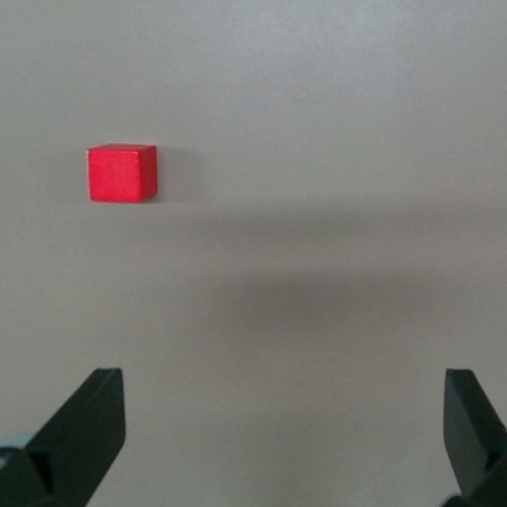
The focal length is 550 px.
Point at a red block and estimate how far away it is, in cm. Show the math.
Pixel: (121, 169)
Edge pixels: (89, 173), (156, 173)
Span in the image = 156 - 89 = 67 px
True span ~ 6.0 cm
Depth = focal length * true span / span in the image = 550 * 6.0 / 67 = 49.3 cm
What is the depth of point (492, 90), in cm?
51.8
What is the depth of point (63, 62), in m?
0.523
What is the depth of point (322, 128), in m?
0.527
